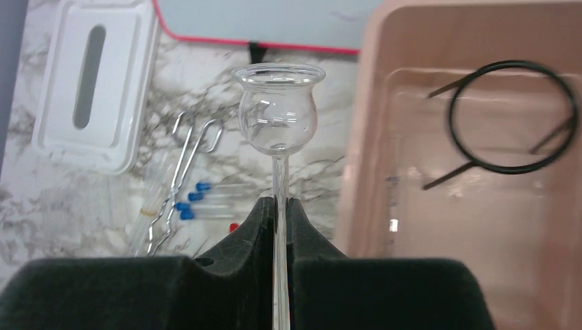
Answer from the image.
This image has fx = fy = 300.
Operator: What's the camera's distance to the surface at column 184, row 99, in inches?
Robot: 17.3in
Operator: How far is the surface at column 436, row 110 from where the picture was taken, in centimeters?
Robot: 33.7cm
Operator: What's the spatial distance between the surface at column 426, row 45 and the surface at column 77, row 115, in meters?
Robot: 0.515m
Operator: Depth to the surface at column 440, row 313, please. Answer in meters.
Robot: 0.030m
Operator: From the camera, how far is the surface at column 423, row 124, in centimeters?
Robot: 33.9cm
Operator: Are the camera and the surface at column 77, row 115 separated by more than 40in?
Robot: No
